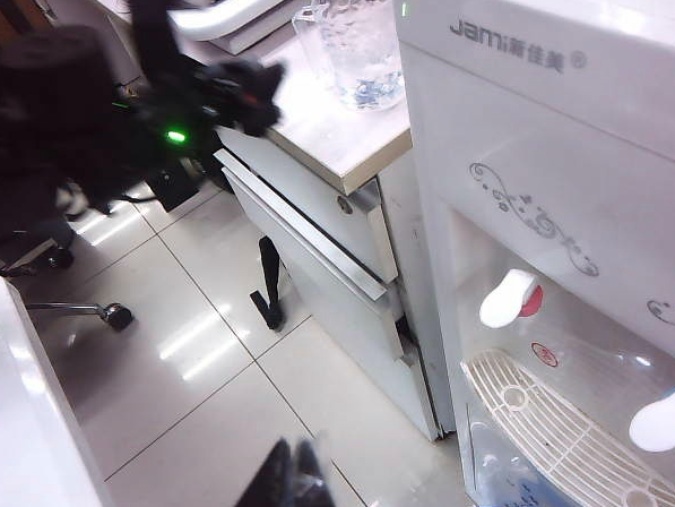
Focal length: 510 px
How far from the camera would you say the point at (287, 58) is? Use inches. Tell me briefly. The camera is separated from the point at (287, 58) by 23.8 inches.
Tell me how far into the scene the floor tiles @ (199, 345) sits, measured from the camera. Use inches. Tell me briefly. From the viewpoint of this photo, the floor tiles @ (199, 345) is 52.8 inches away.
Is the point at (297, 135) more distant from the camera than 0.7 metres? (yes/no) no
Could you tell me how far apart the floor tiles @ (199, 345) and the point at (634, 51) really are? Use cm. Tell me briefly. The real-world distance between the floor tiles @ (199, 345) and the point at (634, 51) is approximately 129.6 centimetres.
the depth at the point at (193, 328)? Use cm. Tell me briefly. The range from the camera to the point at (193, 328) is 138.1 centimetres.
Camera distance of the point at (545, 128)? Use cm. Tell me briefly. The point at (545, 128) has a depth from the camera of 22.1 centimetres.
